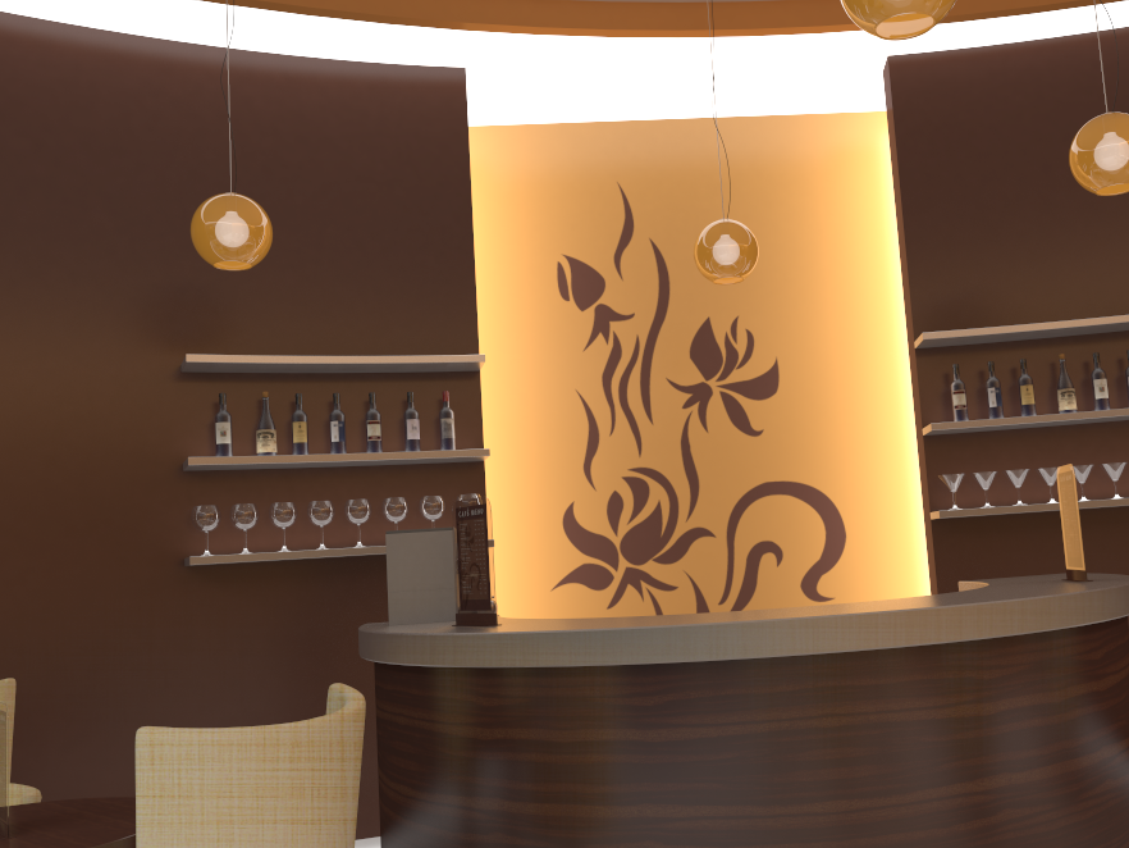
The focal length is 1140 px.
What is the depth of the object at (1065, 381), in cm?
555.6
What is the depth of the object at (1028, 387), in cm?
557.2
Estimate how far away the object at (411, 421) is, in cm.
533.7
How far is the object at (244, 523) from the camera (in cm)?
501.3
